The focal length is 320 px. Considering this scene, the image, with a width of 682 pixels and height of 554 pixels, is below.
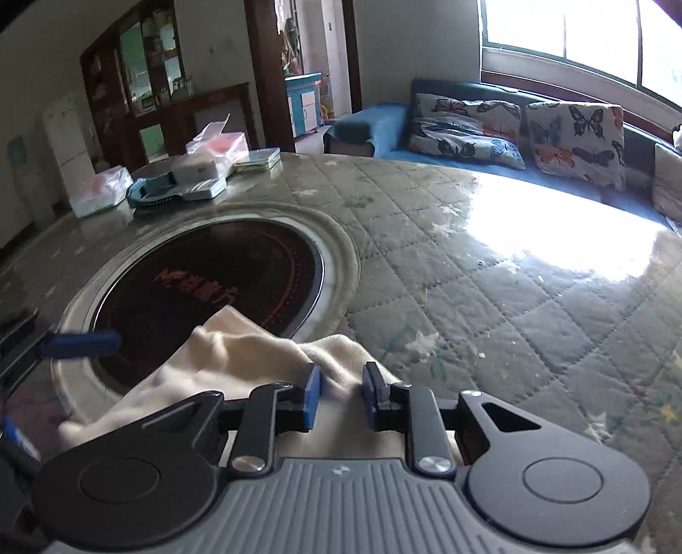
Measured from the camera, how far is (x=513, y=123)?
1.353 metres

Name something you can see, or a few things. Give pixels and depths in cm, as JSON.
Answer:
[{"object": "counter", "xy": [490, 273], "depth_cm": 24.5}]

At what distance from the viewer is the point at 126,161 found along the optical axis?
321.5 centimetres

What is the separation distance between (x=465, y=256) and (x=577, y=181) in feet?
5.096

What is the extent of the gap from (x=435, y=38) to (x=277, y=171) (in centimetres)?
175.8

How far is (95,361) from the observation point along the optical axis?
0.209m

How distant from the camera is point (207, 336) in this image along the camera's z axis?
0.175 meters

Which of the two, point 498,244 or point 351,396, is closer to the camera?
point 351,396

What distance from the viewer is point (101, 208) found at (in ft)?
1.558

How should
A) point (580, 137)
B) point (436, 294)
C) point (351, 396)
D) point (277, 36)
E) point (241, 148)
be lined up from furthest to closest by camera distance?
point (277, 36)
point (580, 137)
point (241, 148)
point (436, 294)
point (351, 396)

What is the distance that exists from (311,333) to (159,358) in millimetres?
120

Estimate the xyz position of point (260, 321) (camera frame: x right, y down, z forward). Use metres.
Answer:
(-0.060, 0.019, 0.230)

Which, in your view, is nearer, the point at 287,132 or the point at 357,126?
the point at 357,126

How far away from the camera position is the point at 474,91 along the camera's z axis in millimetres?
1417

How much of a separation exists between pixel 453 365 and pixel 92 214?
0.674 meters

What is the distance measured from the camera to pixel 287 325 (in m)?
0.224

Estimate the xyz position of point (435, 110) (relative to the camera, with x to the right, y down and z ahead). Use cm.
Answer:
(51.7, -101.9, 148.0)

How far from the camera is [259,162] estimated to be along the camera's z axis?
0.473 m
